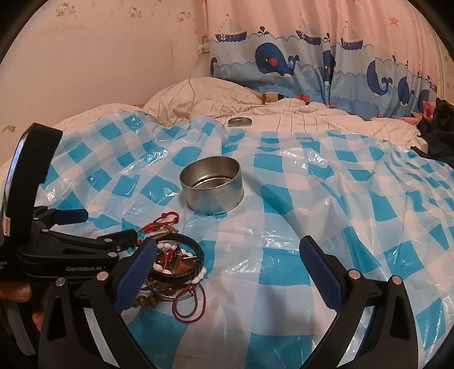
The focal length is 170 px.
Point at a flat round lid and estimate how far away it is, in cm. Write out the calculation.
Location: (240, 122)
Endpoints: (227, 122), (252, 122)
Apparent span = 252 − 227 = 25 px
Actual span ≈ 10.3 cm
Depth = focal length × actual span ÷ apparent span = 170 × 10.3 ÷ 25 = 70.0 cm
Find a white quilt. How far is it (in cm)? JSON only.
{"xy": [284, 119], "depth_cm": 69.6}
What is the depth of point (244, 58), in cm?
85.7
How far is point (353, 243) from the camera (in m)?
0.137
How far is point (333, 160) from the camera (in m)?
0.360
